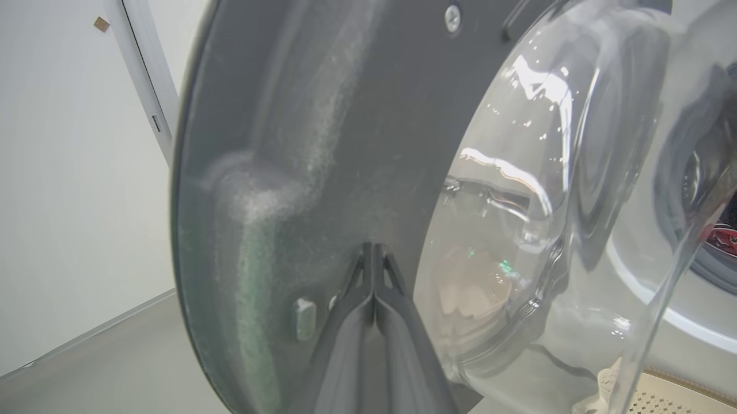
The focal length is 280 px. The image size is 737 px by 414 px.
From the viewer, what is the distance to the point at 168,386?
0.455 meters

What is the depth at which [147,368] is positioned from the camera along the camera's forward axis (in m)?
0.474
